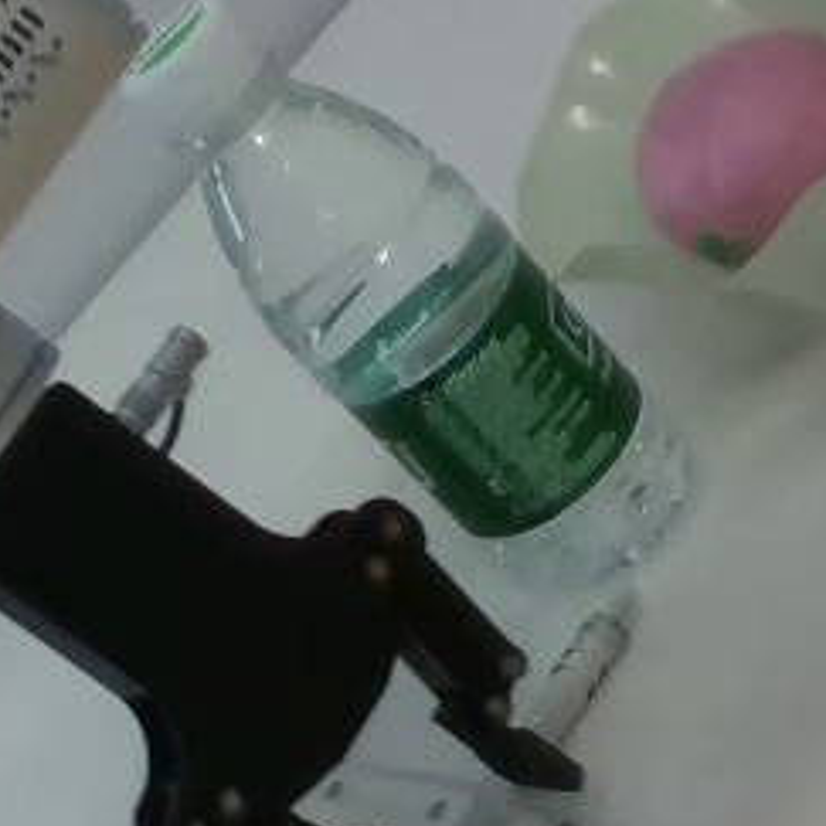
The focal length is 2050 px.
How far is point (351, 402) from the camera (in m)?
0.52
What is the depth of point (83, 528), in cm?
40.2
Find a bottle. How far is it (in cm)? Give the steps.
Position in the image: (372, 260)
Endpoints: (167, 24), (635, 563)
Span in pixels = sqrt((635 - 167)^2 + (563 - 24)^2) = 714 px
Actual span: about 18.2 cm
Depth = focal length * actual span / span in pixels = 2050 * 18.2 / 714 = 52.3 cm
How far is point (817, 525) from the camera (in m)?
0.49
